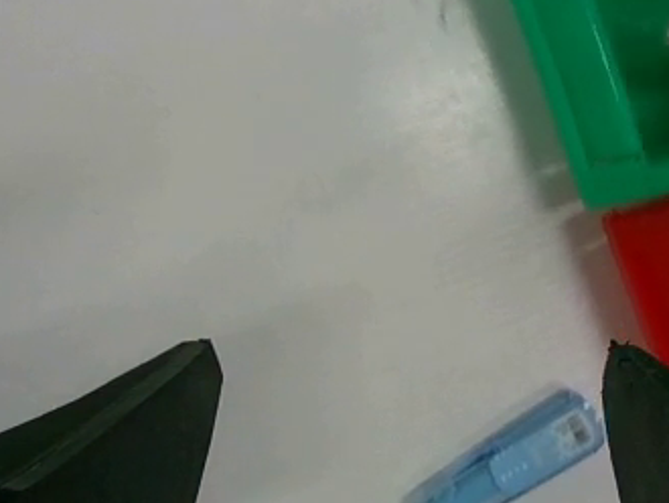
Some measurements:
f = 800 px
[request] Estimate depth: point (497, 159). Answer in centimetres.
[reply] 30 centimetres
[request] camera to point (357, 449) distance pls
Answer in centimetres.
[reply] 31 centimetres
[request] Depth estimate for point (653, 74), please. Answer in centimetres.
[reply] 30 centimetres
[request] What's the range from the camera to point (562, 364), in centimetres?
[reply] 32 centimetres
